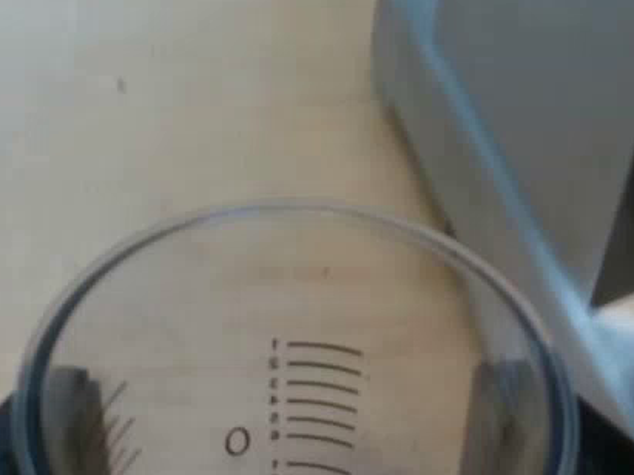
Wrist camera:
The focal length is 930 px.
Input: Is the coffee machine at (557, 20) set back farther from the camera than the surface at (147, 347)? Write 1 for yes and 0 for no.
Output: 1
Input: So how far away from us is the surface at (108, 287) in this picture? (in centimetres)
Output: About 10.6 cm
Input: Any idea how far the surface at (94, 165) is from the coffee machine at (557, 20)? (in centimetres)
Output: About 16.5 cm
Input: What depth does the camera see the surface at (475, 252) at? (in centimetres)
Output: About 24.4 cm
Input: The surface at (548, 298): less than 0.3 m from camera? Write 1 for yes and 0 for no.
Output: 1
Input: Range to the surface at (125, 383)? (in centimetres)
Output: About 11.1 cm
